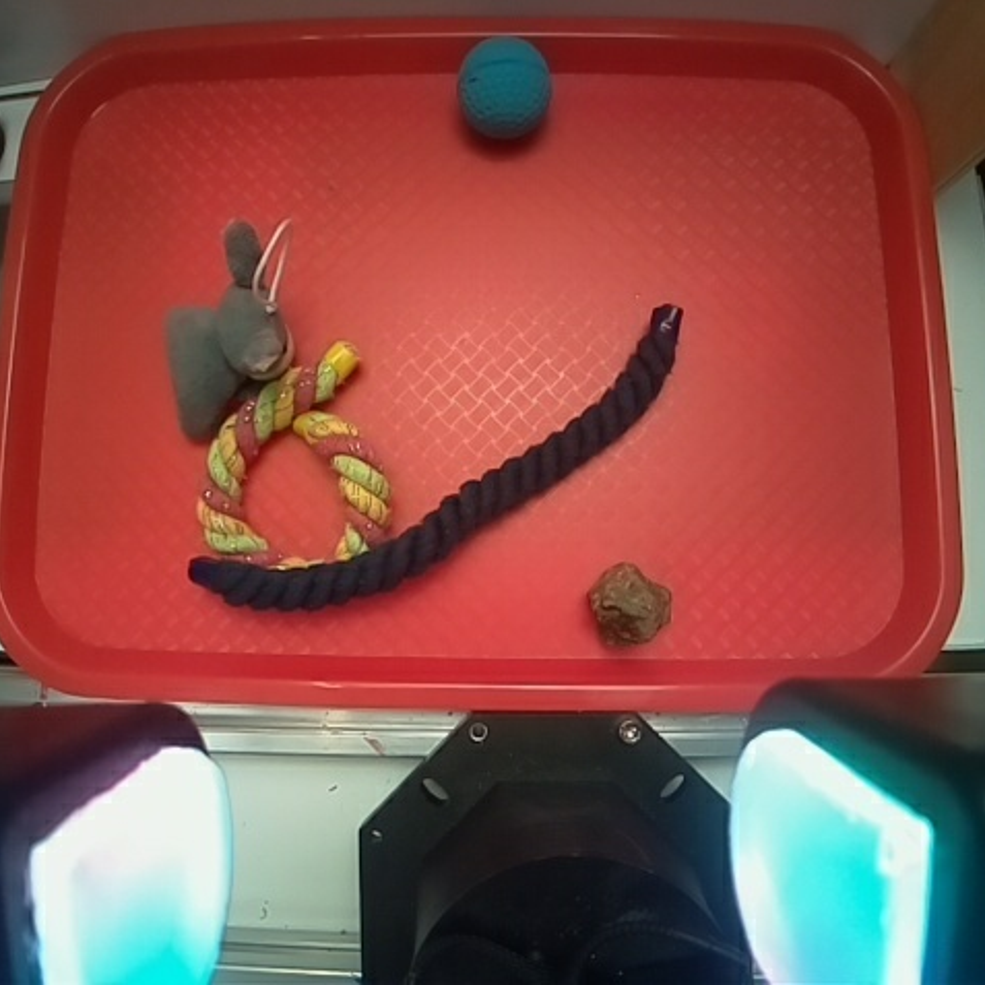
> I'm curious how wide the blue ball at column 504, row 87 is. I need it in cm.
4.4 centimetres
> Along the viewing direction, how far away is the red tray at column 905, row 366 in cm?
30.8 centimetres
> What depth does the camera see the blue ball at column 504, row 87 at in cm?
30.6 centimetres
